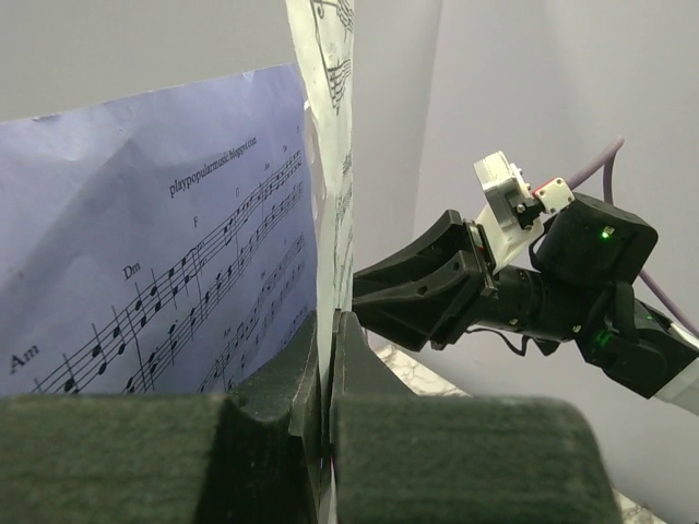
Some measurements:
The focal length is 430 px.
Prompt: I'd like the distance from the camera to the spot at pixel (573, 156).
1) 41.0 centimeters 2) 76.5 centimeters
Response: 2

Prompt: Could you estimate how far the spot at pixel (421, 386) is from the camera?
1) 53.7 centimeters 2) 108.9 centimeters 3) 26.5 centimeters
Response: 2

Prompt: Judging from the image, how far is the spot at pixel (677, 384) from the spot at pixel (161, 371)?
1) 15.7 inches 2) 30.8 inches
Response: 1

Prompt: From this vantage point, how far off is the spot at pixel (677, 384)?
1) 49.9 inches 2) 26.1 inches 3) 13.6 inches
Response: 3

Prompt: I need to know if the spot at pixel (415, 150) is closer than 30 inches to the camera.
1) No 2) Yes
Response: 1

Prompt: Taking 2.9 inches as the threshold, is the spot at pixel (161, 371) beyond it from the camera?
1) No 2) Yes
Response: 2

